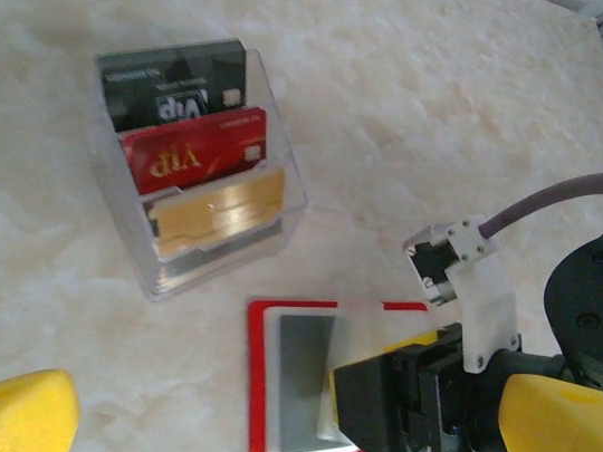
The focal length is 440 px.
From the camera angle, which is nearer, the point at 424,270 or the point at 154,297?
the point at 424,270

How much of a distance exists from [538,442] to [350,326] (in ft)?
0.77

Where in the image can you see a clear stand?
(153, 280)

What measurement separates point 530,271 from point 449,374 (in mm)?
294

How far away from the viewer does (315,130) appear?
1.178 ft

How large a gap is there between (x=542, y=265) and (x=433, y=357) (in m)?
0.30

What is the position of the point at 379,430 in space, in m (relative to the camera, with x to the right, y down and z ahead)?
(0.041, 0.108, 0.230)

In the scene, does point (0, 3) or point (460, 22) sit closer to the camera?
point (0, 3)

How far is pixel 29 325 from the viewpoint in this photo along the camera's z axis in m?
0.23

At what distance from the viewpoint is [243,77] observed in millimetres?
262

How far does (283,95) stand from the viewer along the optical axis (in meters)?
0.35

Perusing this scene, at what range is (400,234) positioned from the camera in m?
0.38

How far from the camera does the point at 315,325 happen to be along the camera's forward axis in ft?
0.99

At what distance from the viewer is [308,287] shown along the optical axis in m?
0.32

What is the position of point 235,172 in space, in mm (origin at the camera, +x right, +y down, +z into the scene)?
(-41, -33, 273)

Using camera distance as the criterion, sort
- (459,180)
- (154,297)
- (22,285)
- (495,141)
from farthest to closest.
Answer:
1. (495,141)
2. (459,180)
3. (154,297)
4. (22,285)

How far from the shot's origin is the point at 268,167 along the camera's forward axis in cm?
26.8

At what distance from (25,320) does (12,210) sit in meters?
0.06
